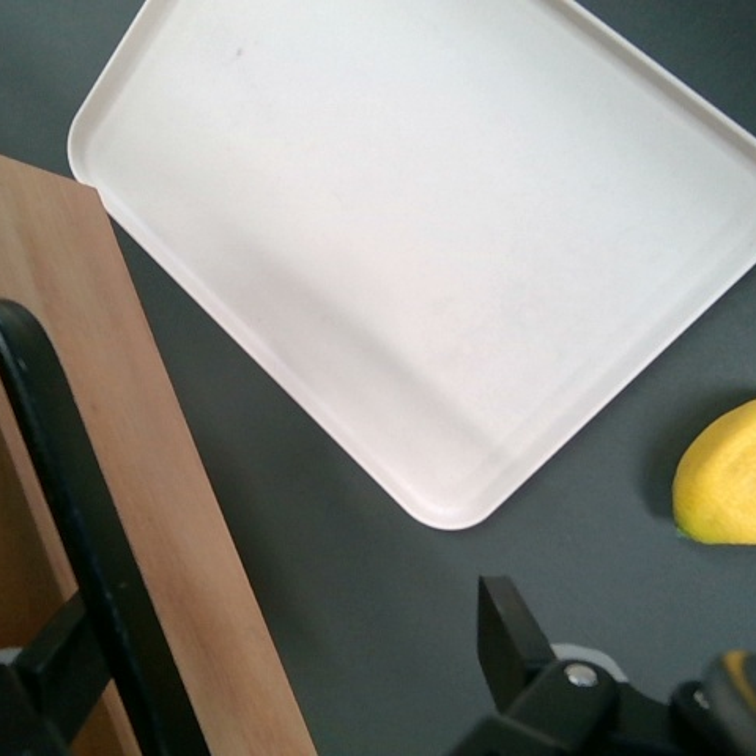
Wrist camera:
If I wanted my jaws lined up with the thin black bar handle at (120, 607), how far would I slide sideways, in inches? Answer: left: 1.2 in
